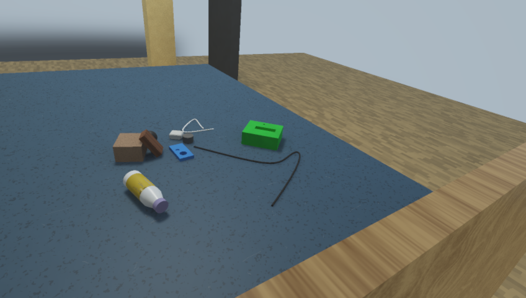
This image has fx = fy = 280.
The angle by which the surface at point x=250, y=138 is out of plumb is 0°.
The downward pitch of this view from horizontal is 29°.
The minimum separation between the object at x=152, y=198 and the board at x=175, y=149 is 12.9 centimeters.
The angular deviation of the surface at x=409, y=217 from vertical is 90°.
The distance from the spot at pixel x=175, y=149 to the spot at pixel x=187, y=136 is 6.8 centimeters.
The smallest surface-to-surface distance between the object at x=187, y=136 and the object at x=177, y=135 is 0.6 centimeters.
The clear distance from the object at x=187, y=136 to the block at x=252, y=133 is 15.4 centimeters.
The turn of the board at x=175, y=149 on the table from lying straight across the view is 53°.
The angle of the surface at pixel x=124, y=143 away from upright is 89°.
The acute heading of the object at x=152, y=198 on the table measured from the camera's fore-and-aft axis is 50°.
